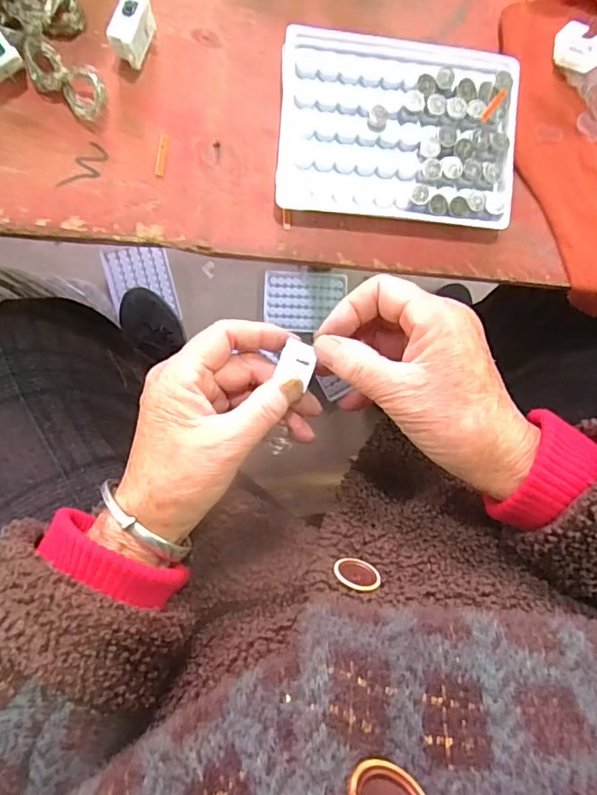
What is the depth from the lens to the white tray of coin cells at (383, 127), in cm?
28.7
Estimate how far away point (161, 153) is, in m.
0.278
